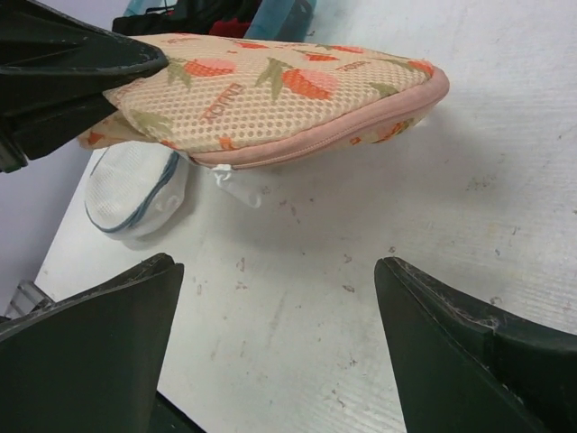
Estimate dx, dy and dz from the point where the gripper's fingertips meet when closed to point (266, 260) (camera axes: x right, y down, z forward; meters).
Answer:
(-0.016, 0.023, 0.217)

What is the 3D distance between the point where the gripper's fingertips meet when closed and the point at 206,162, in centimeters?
4.7

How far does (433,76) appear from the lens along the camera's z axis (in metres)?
0.166

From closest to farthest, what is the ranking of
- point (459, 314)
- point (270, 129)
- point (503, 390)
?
point (503, 390) < point (459, 314) < point (270, 129)

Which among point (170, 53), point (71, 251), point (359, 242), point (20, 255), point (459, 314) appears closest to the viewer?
point (459, 314)

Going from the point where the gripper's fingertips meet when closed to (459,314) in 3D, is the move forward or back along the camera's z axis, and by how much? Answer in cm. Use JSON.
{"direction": "back", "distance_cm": 6.2}

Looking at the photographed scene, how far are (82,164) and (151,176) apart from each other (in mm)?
368

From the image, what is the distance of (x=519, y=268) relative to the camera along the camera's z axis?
0.240 metres

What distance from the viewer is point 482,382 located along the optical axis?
0.233ft

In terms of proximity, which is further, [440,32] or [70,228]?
[70,228]

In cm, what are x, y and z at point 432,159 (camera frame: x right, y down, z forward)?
(11.0, -4.4, 30.1)

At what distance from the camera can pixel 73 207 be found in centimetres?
68.5

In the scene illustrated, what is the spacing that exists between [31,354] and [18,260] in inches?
30.27

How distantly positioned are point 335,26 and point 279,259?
0.855 feet

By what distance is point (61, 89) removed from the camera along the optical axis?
0.166 m

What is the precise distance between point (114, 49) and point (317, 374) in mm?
251

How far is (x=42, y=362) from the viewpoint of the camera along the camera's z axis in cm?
6.6

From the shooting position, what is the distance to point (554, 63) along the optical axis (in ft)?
0.885

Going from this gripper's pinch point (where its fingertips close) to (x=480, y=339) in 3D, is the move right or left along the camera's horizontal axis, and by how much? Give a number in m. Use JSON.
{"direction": "right", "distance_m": 0.040}

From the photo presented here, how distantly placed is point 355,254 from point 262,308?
9.9 centimetres

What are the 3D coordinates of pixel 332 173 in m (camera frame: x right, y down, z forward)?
(0.039, -0.039, 0.355)

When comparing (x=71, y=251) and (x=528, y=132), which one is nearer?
(x=528, y=132)

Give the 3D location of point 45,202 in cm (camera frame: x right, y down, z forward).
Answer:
(-44.6, -2.6, 70.8)

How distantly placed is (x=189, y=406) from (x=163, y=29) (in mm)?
419

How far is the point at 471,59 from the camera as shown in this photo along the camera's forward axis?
310 mm

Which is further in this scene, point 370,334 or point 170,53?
point 370,334

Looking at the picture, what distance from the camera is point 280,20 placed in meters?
0.370
